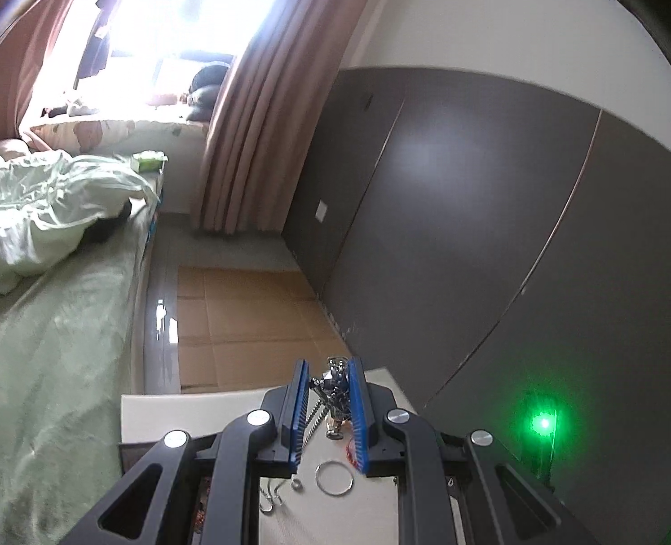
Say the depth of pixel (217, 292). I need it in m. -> about 1.167 meters
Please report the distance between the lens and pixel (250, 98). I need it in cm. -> about 116.7 centimeters
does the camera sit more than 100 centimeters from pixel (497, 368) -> no
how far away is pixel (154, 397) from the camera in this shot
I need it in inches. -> about 10.9 inches
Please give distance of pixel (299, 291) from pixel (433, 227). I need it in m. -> about 0.796 meters
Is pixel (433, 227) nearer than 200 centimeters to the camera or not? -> yes
